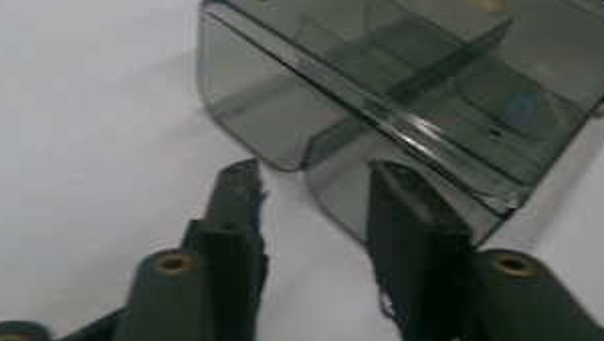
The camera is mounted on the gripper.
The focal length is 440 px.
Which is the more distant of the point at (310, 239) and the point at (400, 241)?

point at (310, 239)

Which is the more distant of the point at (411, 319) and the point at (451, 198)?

point at (451, 198)

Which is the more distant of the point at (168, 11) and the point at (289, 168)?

point at (168, 11)

